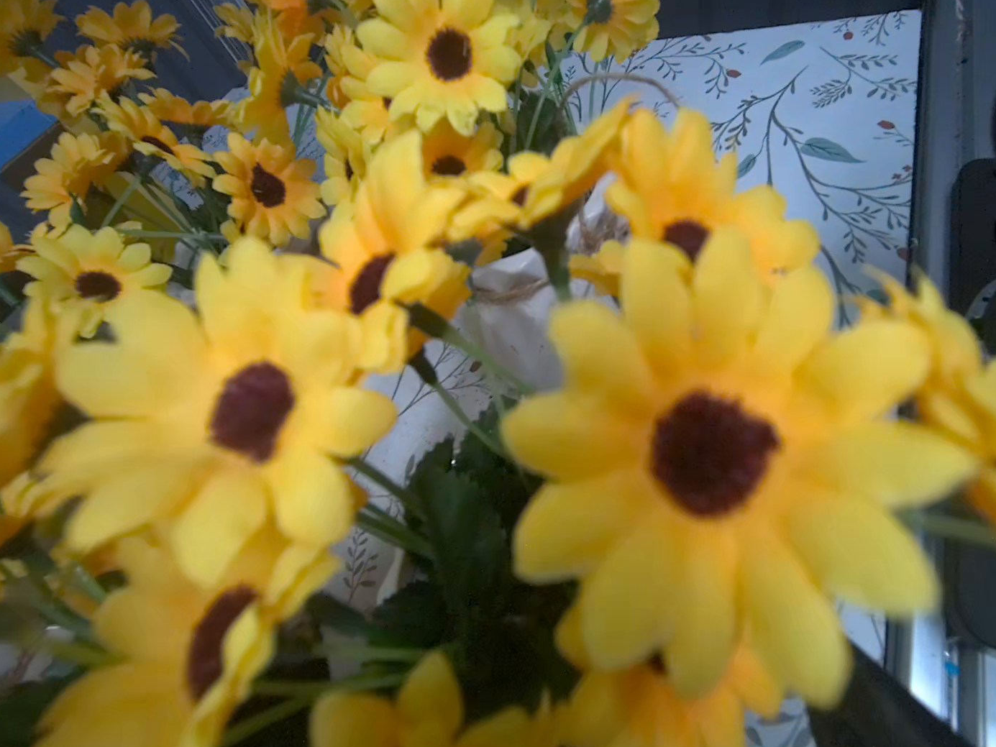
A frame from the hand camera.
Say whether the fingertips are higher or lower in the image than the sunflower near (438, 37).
Lower
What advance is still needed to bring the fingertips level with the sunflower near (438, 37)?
9.2 cm
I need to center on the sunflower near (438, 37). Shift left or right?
Left
